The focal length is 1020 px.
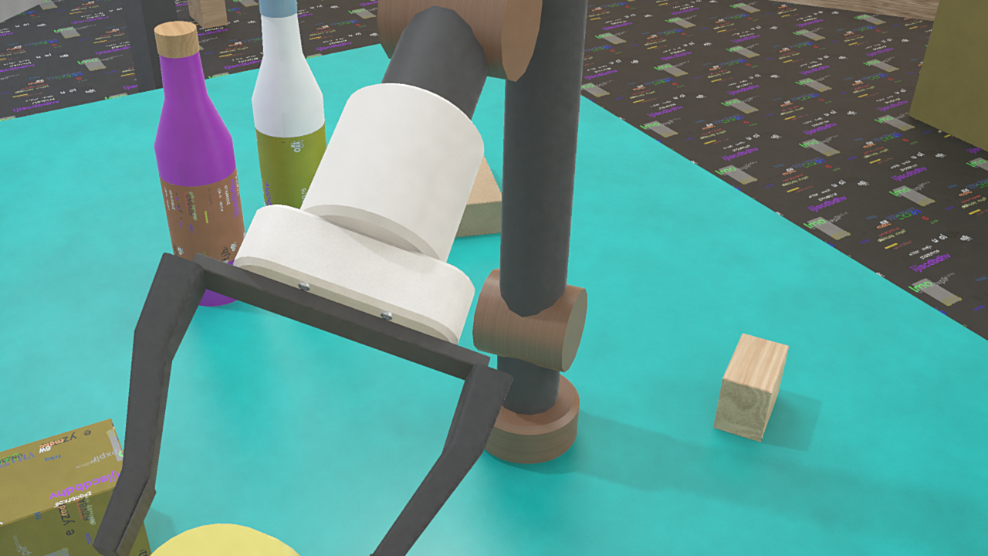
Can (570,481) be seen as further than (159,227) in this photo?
No

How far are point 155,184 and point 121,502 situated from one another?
725 mm

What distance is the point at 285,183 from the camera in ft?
2.928

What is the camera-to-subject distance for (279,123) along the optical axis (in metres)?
0.861

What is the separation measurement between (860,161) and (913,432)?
6.678 feet

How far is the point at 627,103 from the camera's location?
114.24 inches

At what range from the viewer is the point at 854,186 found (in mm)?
2523

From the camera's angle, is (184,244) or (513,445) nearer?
(513,445)

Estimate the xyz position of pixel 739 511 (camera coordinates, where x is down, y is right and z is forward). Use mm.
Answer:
(155, 164, 681)

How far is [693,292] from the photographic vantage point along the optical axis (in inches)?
35.11

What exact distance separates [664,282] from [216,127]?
401 millimetres

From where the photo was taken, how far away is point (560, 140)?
0.589m

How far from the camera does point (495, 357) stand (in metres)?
0.811

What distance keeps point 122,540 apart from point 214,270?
4.19 inches

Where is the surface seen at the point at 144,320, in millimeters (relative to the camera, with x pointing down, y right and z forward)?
(16, -131, 384)

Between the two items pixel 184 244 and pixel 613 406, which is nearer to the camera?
pixel 613 406

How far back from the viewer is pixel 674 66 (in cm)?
312.9
